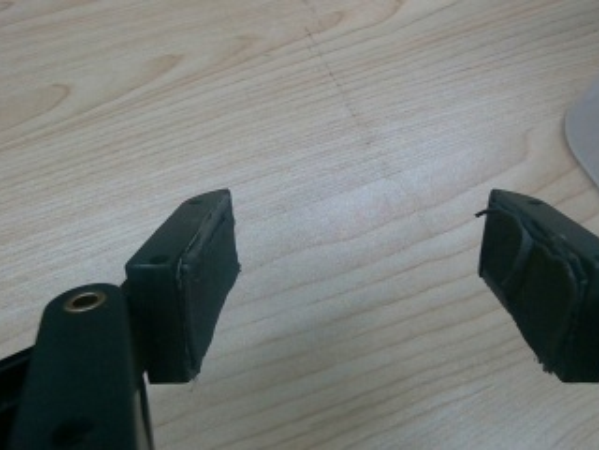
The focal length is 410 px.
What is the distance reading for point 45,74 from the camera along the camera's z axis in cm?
19.0

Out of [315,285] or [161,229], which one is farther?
[315,285]

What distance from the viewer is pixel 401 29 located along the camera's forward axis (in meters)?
0.199

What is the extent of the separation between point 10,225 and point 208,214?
108 millimetres

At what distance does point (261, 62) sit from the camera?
0.191 m

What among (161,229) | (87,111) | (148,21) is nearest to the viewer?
(161,229)

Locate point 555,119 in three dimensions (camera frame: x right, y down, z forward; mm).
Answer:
(116, -48, 175)

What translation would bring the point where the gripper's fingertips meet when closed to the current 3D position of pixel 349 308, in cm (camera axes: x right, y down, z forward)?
(0.5, 3.4, 3.7)

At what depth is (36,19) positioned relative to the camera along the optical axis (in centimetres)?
20.3

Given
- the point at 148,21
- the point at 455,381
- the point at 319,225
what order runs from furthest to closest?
the point at 148,21 > the point at 319,225 > the point at 455,381

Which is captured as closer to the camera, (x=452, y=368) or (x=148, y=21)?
(x=452, y=368)

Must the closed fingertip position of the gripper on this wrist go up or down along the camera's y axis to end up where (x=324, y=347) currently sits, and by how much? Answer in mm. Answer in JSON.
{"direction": "down", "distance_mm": 47}

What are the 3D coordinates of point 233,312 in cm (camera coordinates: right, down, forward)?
(-2.3, 3.1, 14.5)

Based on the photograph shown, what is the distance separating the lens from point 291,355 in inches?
5.45

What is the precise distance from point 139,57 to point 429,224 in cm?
15.1

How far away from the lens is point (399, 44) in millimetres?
195

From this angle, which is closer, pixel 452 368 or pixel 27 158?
pixel 452 368

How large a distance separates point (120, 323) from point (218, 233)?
32mm

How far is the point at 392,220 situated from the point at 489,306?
0.048m

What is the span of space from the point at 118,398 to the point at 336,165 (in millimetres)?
128

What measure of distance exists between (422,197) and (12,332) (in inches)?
6.07

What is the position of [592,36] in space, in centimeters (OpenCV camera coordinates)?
(15.0, -9.6, 19.5)

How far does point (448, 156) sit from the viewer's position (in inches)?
6.63

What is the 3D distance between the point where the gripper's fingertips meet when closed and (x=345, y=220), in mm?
51

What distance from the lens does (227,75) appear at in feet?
0.616

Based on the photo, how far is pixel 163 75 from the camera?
0.618ft

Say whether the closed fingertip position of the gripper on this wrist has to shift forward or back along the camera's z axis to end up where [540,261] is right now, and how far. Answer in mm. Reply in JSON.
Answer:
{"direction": "back", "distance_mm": 27}
